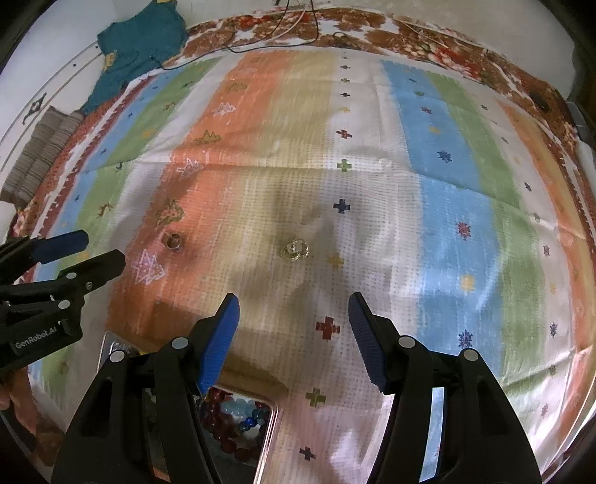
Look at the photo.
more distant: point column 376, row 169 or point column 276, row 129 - Point column 276, row 129
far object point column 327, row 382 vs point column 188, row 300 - Point column 188, row 300
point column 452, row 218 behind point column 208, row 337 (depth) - 130 mm
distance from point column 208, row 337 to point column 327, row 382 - 121 mm
